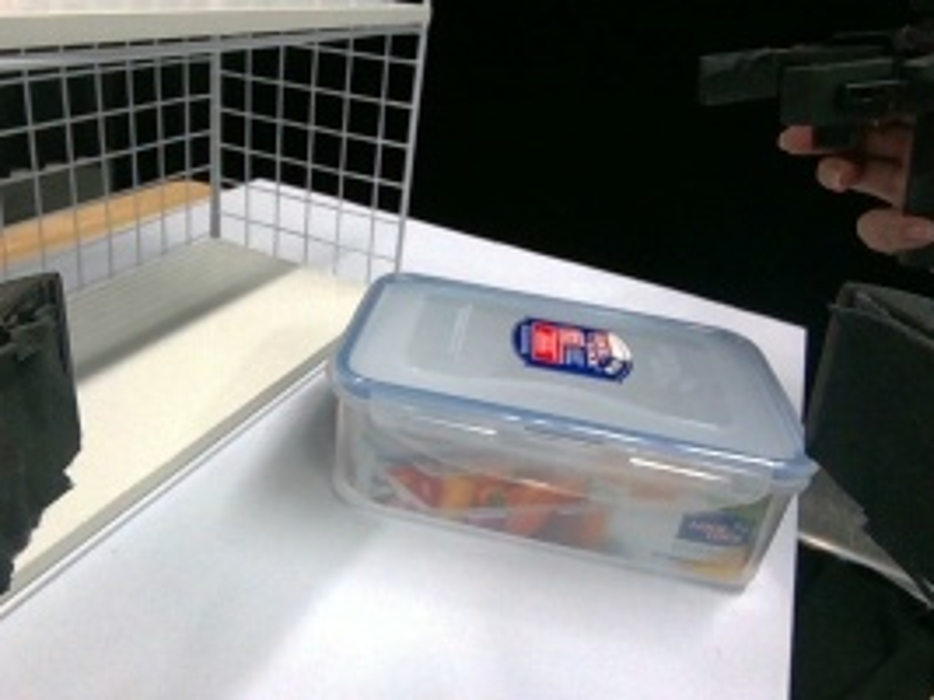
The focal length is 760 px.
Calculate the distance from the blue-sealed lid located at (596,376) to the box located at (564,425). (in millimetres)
46 millimetres.

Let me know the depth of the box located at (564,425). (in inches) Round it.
11 inches.

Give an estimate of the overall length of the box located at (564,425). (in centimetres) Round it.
18 centimetres.

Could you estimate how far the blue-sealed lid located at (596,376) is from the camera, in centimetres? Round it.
33 centimetres.

